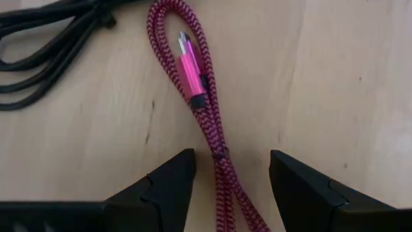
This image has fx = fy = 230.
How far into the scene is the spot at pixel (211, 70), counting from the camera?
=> It's 10.2 cm away.
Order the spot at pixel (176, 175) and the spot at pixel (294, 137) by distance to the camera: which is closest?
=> The spot at pixel (176, 175) is closer to the camera.
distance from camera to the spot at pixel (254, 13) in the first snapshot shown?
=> The camera is 10.7 cm from the spot at pixel (254, 13) in the first snapshot shown.
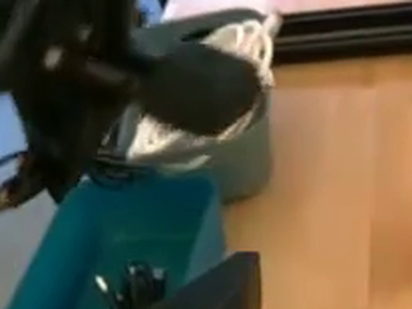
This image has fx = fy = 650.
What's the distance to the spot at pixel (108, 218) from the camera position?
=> Depth: 56.8 cm.
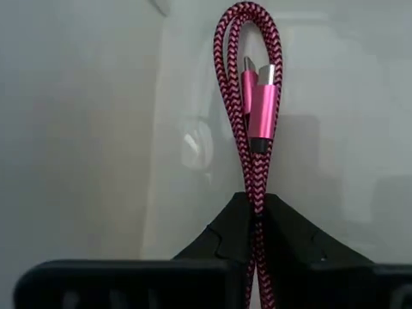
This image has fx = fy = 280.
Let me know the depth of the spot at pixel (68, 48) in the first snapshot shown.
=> That's 9.9 cm.
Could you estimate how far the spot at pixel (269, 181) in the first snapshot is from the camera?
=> 10.2 cm.
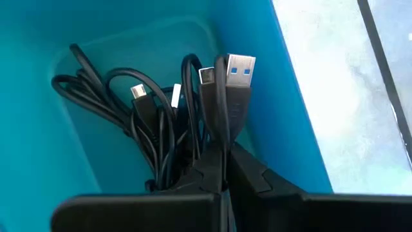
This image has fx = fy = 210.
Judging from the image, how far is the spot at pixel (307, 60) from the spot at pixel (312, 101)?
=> Around 3.4 cm.
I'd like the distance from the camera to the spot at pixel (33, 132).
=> About 10.2 cm from the camera.
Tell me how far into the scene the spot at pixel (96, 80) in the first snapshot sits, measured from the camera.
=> I'd estimate 10.0 cm.
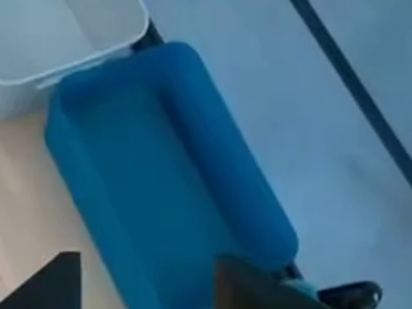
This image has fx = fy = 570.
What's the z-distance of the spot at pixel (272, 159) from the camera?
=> The camera is 163.4 cm from the spot at pixel (272, 159).
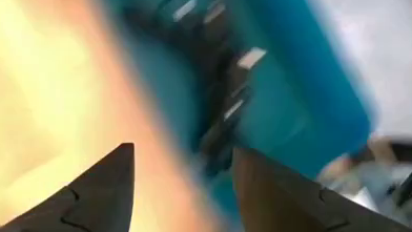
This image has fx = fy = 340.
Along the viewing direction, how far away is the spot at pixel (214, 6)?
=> 27.1 cm from the camera.
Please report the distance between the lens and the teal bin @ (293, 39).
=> About 25.7 cm from the camera.
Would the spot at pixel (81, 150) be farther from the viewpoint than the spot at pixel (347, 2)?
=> no
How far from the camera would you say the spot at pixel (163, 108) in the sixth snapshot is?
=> 26.2 cm from the camera.
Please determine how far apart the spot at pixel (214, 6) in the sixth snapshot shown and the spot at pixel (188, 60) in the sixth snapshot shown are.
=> They're about 4.9 cm apart.
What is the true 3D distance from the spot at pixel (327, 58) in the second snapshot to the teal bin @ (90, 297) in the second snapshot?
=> Roughly 34.4 cm.
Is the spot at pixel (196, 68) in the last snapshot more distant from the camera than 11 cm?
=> yes
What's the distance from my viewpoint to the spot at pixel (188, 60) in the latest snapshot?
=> Its depth is about 26.2 cm.
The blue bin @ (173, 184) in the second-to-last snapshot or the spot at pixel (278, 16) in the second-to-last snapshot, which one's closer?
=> The blue bin @ (173, 184) in the second-to-last snapshot is closer.
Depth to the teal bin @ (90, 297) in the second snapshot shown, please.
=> Maybe 54.2 cm.
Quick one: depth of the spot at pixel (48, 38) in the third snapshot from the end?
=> It's about 11.1 cm away.
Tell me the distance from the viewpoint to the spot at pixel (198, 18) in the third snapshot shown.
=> About 11.5 cm from the camera.
